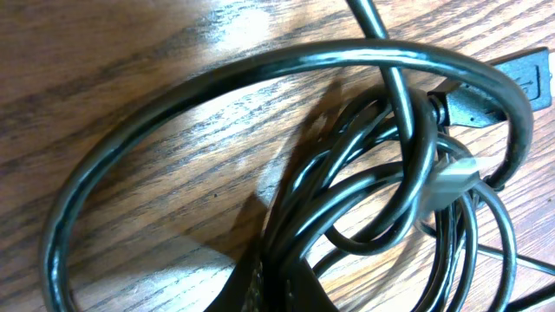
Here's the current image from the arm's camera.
(1) Compute the depth of the small connector at (471, 107) in camera coordinates.
Solution: 7.4 cm
(2) How far do the fingertips need to slide left or right to match up with the small connector at (471, 107)?
Solution: Right by 5.2 cm
(3) In the gripper's frame, what's the up/down move from the current aim to the small connector at (471, 107)?
Solution: Up by 5.2 cm
